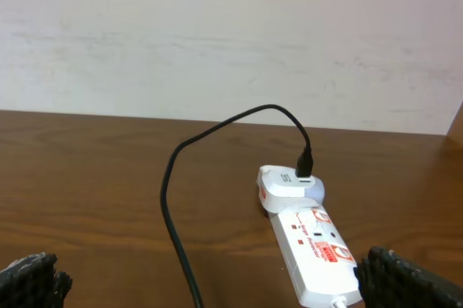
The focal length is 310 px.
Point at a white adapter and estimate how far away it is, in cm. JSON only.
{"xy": [318, 256], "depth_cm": 29.3}
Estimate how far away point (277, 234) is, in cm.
34.2
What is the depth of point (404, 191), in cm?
44.4
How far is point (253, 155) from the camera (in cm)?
50.4
